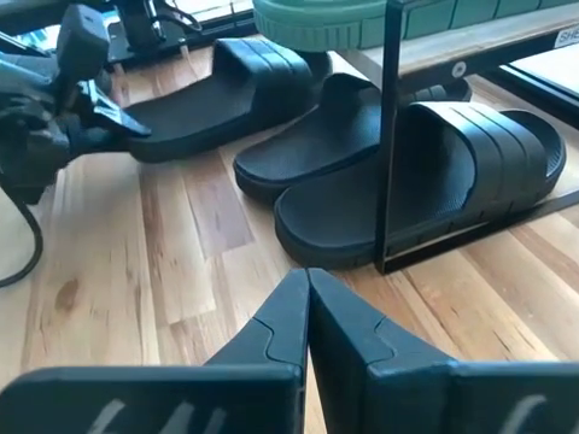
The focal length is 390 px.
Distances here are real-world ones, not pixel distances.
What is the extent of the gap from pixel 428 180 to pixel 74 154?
29.5 centimetres

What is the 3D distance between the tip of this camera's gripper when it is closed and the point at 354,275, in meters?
0.18

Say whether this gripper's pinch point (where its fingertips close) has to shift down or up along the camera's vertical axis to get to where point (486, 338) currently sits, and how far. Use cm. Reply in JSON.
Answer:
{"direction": "down", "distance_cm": 5.4}

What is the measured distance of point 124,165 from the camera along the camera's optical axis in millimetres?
412

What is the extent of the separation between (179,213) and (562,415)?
1.100 ft

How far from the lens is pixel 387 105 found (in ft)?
0.66

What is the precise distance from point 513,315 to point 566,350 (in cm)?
3.1

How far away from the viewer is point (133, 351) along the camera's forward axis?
254mm

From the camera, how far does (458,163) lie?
1.032ft

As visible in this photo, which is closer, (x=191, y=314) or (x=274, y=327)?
(x=274, y=327)

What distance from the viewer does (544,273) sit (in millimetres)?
268

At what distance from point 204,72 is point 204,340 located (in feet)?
1.40

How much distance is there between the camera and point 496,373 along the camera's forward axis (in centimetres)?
3.6

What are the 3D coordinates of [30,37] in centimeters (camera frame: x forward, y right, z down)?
(78.0, -53.7, -37.1)

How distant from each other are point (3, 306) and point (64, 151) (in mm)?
130

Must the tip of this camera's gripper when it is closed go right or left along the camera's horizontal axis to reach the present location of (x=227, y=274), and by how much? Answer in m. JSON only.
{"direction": "left", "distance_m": 0.053}

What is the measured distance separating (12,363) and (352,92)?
374 millimetres

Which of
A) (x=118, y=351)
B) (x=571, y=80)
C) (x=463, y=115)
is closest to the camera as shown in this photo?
(x=118, y=351)

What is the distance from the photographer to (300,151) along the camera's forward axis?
0.35 m

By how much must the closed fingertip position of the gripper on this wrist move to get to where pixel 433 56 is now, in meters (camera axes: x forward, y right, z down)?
(0.083, 0.064, -0.098)

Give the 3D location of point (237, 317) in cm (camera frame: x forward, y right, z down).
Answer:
(26.6, -3.6, 6.9)

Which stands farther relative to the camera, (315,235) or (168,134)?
(168,134)

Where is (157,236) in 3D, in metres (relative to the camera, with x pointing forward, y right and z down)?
(0.330, -0.113, 0.017)

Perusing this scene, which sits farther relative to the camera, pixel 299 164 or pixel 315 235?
pixel 299 164

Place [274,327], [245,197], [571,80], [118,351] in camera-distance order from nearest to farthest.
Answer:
[274,327] → [118,351] → [245,197] → [571,80]

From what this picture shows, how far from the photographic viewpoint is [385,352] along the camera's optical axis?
0.203 ft

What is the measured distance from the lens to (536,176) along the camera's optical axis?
0.930ft
